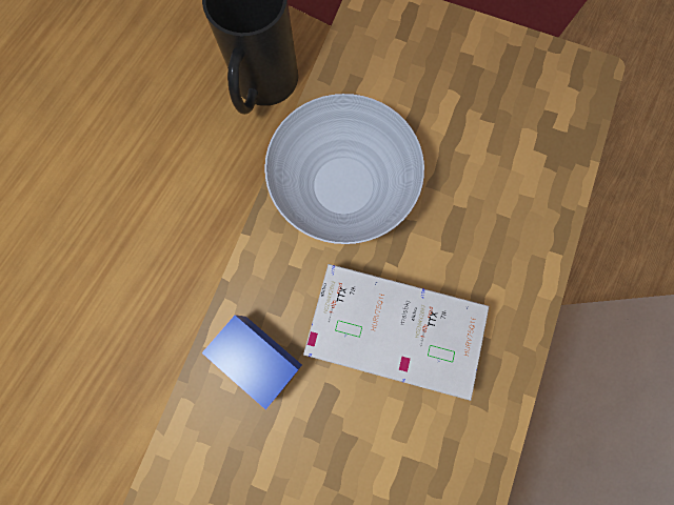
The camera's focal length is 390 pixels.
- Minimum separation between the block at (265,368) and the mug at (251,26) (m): 0.191
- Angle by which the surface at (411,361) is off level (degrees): 0
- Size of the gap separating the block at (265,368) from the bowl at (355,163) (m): 0.092
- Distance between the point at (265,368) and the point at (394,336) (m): 0.113
